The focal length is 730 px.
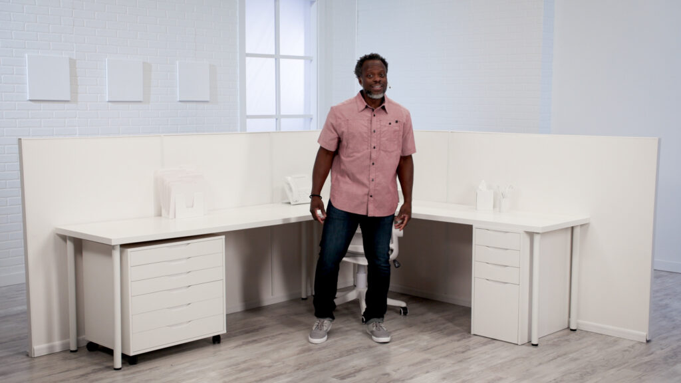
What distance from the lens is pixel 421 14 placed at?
684 cm

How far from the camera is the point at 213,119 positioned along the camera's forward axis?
6293mm

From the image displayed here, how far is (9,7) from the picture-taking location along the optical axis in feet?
16.2

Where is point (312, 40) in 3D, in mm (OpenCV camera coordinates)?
(-275, -1471, 7070)

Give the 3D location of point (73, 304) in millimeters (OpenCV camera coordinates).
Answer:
(-1315, 555, 3582)

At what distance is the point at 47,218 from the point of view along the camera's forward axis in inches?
138

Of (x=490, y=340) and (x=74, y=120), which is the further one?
(x=74, y=120)

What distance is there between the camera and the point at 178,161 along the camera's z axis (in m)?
4.00

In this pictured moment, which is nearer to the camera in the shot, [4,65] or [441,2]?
[4,65]

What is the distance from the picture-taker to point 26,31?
16.5ft

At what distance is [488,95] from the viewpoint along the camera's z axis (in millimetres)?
6324

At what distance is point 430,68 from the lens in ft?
22.2

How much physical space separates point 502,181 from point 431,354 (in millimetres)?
1215

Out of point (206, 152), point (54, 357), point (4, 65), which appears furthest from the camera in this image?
point (4, 65)

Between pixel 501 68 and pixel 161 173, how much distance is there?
3424 mm

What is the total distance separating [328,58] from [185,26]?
1609 mm

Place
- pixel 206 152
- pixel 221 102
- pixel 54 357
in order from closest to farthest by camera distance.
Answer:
pixel 54 357
pixel 206 152
pixel 221 102

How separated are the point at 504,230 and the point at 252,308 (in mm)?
1651

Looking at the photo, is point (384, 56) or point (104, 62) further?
point (384, 56)

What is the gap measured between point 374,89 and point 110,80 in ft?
9.14

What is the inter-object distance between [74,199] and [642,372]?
2.83 metres

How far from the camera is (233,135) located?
4.27 metres

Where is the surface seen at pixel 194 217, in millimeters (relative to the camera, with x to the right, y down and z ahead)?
(-778, 137, 3879)
